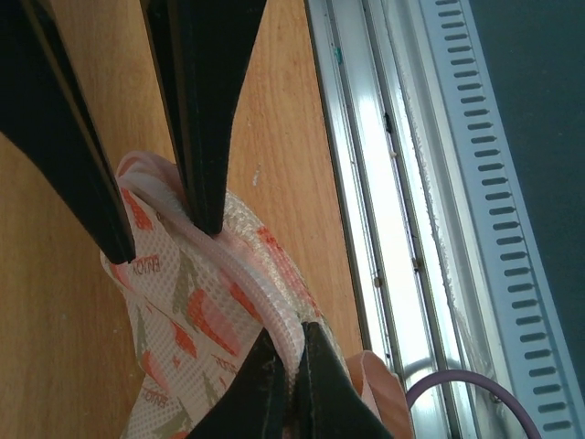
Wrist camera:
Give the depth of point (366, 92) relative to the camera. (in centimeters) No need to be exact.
It's about 28cm away.
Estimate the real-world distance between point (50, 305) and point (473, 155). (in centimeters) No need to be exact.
The distance is about 32cm.
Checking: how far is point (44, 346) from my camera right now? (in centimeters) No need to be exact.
Approximately 24cm.
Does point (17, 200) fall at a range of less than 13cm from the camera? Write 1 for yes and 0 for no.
0
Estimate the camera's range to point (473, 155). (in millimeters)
It's roughly 263mm from the lens.
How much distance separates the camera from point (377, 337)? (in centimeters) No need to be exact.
Its depth is about 24cm.
